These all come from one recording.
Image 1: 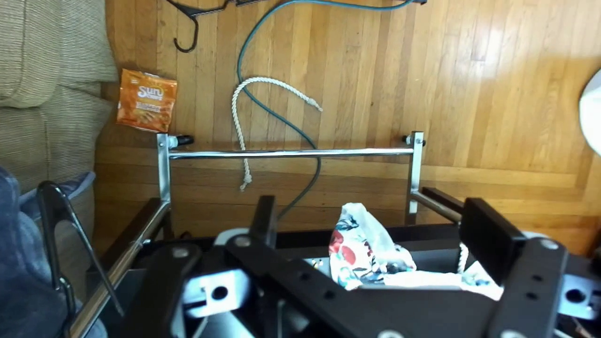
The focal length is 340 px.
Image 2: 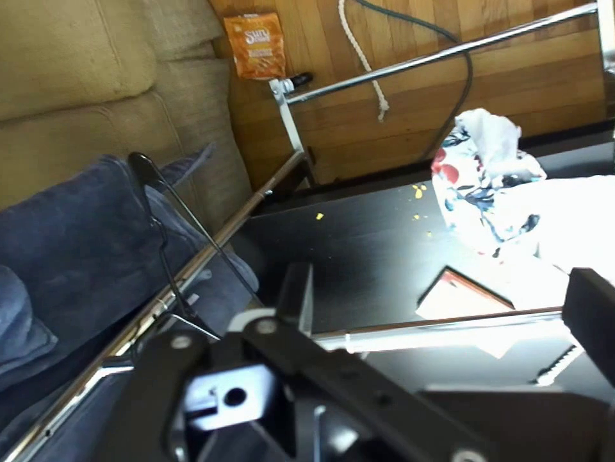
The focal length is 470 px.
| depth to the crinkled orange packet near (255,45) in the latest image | 119.5 centimetres |
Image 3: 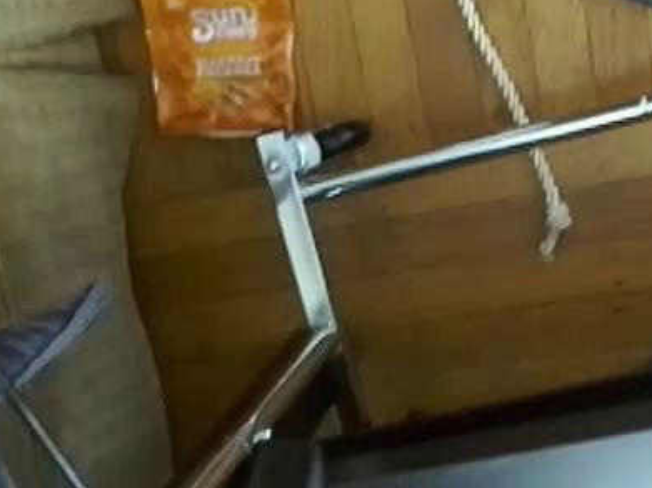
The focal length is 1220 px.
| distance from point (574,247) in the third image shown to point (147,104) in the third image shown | 43.1 centimetres |
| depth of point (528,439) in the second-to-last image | 8.1 centimetres |
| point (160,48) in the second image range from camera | 101.6 centimetres |
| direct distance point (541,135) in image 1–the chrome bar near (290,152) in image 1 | 89.6 centimetres |
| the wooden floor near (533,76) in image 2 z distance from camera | 103.6 centimetres |
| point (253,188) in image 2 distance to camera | 140.7 centimetres |
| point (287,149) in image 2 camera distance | 131.4 centimetres |
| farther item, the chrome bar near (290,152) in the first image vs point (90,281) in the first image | the chrome bar near (290,152) in the first image |
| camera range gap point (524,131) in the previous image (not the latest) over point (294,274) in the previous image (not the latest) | 94.5 centimetres |
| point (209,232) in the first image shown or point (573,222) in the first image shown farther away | point (573,222) in the first image shown |
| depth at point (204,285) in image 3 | 123.5 centimetres |
